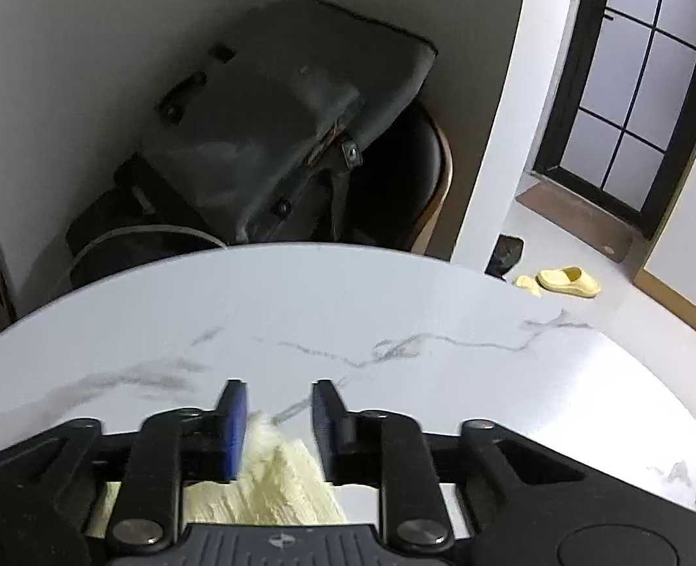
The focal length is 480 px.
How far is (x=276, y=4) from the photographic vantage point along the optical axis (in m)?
0.702

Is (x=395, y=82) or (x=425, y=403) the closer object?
(x=425, y=403)

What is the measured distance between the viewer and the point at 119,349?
0.896ft

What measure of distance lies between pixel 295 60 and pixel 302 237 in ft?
0.865

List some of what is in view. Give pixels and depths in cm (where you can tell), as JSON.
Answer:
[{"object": "towel", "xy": [281, 481]}, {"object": "grey bag", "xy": [288, 123], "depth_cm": 63.1}]

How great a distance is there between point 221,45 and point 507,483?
30.81 inches

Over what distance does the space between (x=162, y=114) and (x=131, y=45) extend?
141 mm

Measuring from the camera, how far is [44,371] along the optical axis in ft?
0.804

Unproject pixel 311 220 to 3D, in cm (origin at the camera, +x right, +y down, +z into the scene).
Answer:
(-5.0, -8.6, 65.6)

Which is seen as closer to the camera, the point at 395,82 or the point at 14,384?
the point at 14,384

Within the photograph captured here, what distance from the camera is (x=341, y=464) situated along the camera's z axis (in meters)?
0.097

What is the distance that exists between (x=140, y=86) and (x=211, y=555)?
2.753ft

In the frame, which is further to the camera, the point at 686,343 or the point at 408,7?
the point at 686,343

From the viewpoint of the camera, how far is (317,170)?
2.077ft

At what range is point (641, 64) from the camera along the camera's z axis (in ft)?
5.905

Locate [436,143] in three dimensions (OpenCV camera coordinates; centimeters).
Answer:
(13.2, -20.2, 68.0)

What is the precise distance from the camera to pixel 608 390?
1.047ft

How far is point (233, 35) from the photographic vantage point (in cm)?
69.7
